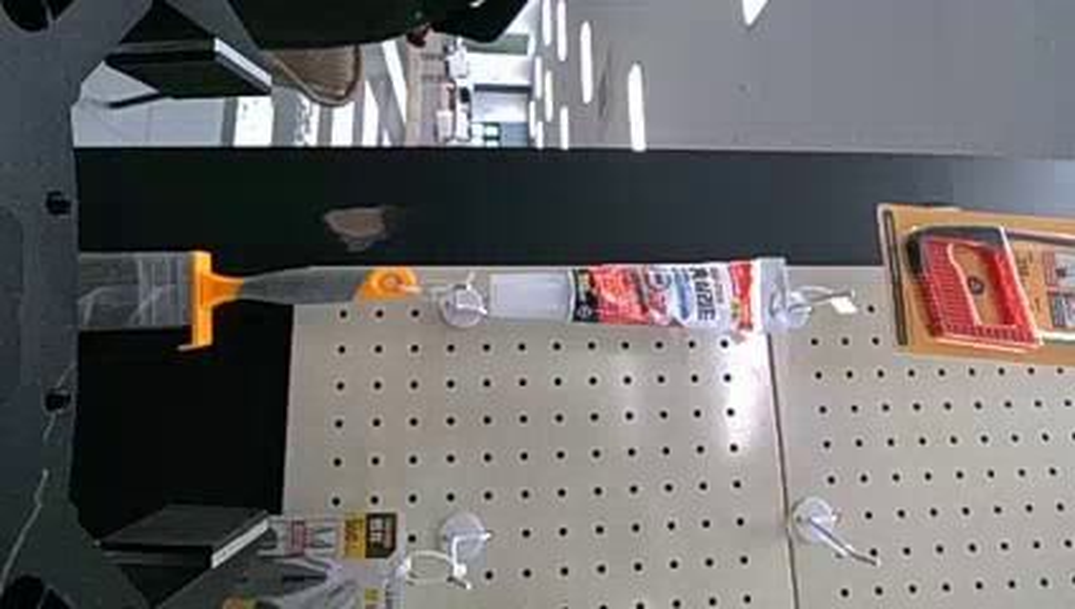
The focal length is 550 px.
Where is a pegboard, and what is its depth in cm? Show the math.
Position in the image: (584, 432)
Edge pixels: (287, 455), (774, 455)
Apparent size = 774 - 287 = 487 px
Physical size ≈ 39.2 cm
Distance = focal length * physical size / apparent size = 550 * 39.2 / 487 = 44.3 cm
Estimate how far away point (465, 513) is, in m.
0.423
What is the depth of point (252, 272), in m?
0.475
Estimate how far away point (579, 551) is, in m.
0.425
